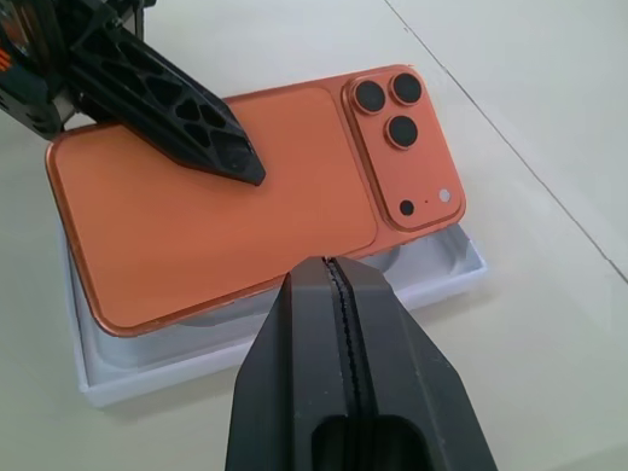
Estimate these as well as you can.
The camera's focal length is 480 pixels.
<question>what depth is the slim orange smartphone located at (221, 207) at
Answer in a sentence. Write "null" for anything that's not in the picture.</question>
<answer>Seen from the camera, the slim orange smartphone located at (221, 207) lies at a depth of 16.2 cm.</answer>
